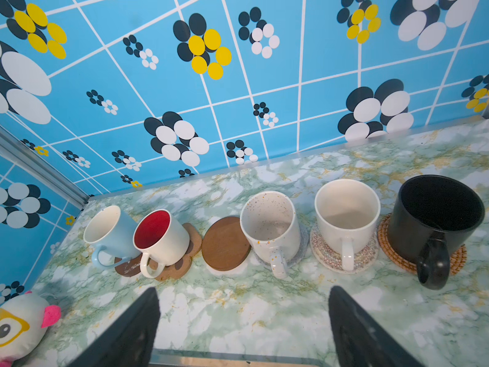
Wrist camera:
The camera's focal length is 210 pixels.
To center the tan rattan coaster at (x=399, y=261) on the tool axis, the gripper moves 24.5 centimeters to the right and 15.6 centimeters down.
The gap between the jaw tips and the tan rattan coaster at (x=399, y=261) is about 33.8 centimeters.
